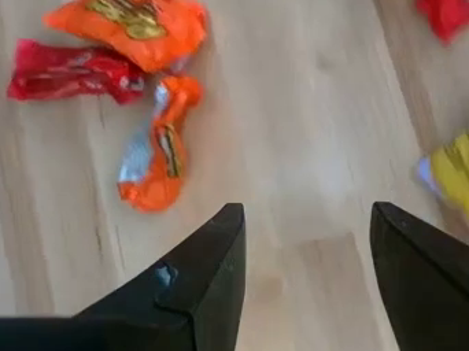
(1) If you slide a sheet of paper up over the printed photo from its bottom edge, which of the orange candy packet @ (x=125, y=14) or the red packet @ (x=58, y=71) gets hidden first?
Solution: the red packet
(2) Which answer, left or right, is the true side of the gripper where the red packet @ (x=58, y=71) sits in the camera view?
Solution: left
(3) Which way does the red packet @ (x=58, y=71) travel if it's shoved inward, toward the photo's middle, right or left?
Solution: right
